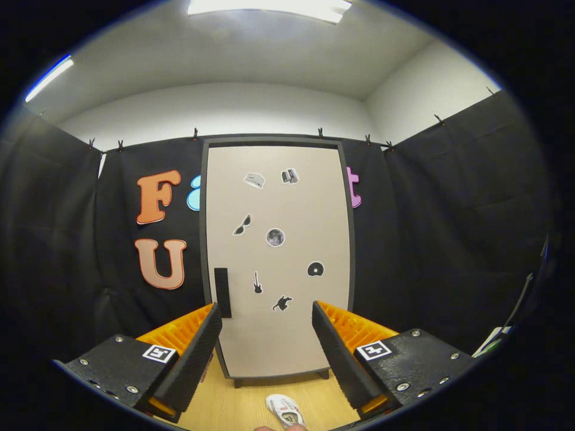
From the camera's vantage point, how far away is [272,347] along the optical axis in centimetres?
39.0

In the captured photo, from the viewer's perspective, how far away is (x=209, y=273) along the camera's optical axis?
388 mm

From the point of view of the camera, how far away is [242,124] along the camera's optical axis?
1.374m

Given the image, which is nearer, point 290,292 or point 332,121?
point 290,292

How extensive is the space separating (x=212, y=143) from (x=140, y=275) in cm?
85.3

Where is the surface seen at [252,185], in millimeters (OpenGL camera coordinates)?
(-79, 78, -440)

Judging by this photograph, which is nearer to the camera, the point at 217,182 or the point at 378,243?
the point at 217,182

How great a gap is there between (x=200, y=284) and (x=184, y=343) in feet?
2.763

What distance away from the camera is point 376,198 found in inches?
46.20

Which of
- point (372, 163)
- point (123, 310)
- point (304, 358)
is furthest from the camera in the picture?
point (372, 163)

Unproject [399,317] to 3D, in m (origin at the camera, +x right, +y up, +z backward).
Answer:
(0.772, -0.745, -0.965)

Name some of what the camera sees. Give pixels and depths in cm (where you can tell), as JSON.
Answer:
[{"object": "single white shoe", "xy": [285, 410]}, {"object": "shoe cabinet", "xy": [277, 258], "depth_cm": 42.4}, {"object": "narrow black rectangular handle", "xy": [222, 291], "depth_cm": 37.7}]

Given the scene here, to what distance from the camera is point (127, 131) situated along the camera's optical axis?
106.9 centimetres

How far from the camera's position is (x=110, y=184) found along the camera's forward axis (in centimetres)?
81.0

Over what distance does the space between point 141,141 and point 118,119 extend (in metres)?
0.561

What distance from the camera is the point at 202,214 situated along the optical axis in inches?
16.04

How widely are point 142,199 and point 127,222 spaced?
17.0cm

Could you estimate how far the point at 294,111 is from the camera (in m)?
1.554
